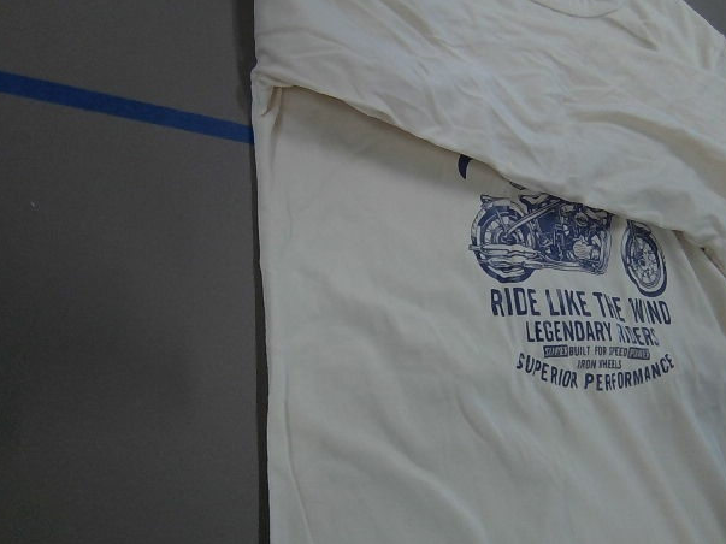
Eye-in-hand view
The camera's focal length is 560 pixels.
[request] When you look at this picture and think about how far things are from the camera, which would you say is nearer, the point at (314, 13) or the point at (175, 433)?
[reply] point at (175, 433)
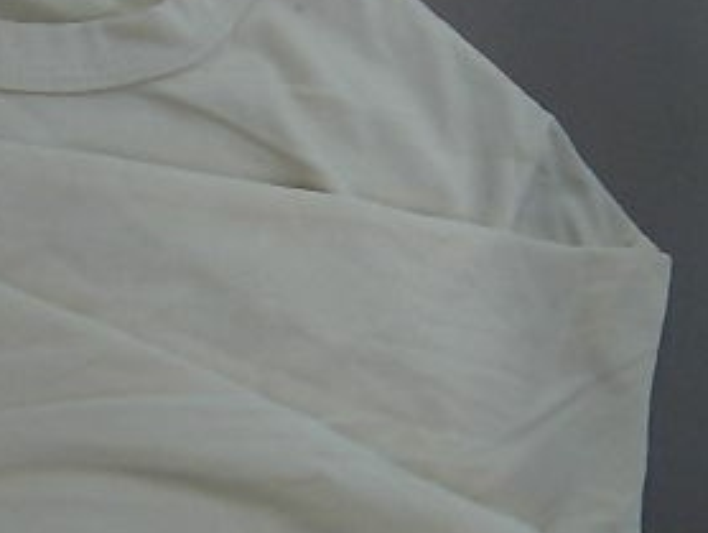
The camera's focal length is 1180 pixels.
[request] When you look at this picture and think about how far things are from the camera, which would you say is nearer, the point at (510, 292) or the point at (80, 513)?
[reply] point at (80, 513)
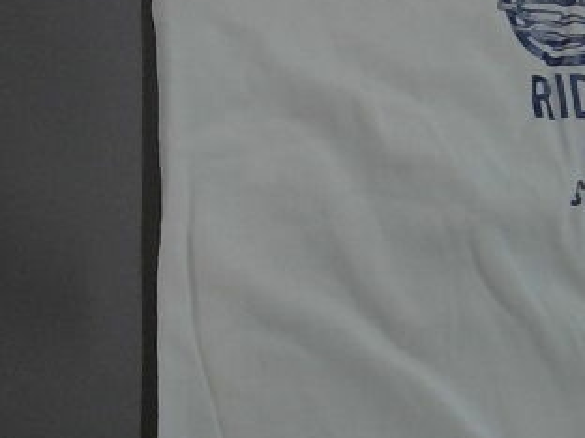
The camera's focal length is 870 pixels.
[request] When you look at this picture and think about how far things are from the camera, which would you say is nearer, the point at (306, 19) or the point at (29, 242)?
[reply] point at (29, 242)
